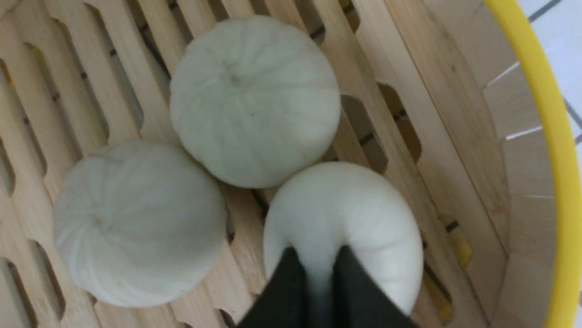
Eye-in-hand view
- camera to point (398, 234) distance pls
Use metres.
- 0.109 metres from the camera.
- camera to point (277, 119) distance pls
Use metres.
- 0.111 metres from the camera.
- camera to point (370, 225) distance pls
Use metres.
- 0.107 metres from the camera.
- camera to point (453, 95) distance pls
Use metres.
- 0.135 metres from the camera.
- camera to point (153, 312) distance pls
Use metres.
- 0.149 metres from the camera.
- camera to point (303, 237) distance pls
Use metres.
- 0.108 metres from the camera.
